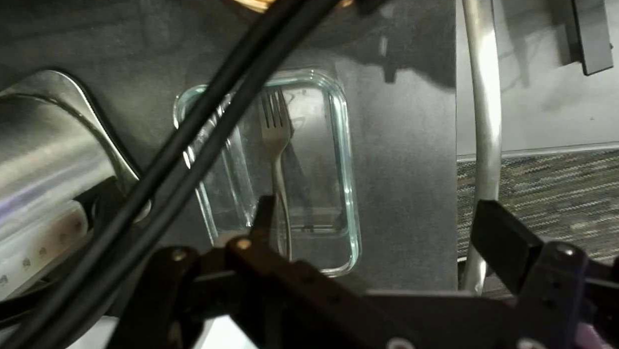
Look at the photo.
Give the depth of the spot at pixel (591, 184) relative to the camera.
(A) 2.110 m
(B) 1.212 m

B

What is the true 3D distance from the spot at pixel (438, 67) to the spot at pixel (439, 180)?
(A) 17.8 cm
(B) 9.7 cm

B

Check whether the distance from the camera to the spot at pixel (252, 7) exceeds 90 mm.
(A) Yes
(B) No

A

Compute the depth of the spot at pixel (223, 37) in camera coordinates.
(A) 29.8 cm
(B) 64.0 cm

A

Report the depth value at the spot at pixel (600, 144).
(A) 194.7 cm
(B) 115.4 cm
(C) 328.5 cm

B

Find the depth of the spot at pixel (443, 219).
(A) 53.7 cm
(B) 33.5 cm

B

